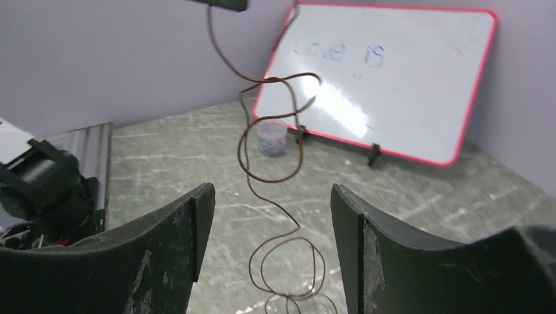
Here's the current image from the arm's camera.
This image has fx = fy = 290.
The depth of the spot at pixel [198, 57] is 651 mm.
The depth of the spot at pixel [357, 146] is 593 mm.
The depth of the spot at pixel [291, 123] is 606 mm.
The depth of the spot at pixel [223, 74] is 700 mm.
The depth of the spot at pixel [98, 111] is 635 mm.
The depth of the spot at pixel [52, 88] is 573 mm.
